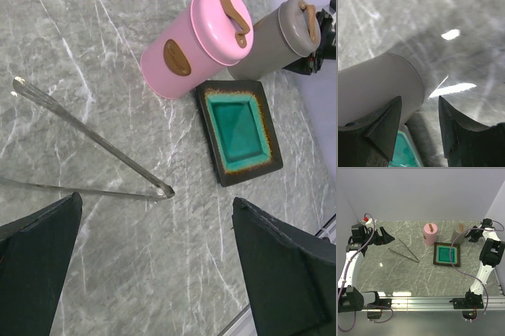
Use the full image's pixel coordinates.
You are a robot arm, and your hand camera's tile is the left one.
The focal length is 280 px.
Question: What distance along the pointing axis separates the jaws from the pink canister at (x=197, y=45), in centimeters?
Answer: Approx. 28.7 centimeters.

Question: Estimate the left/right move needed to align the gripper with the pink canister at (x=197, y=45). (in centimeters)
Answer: Something like 4.3 centimeters to the right.

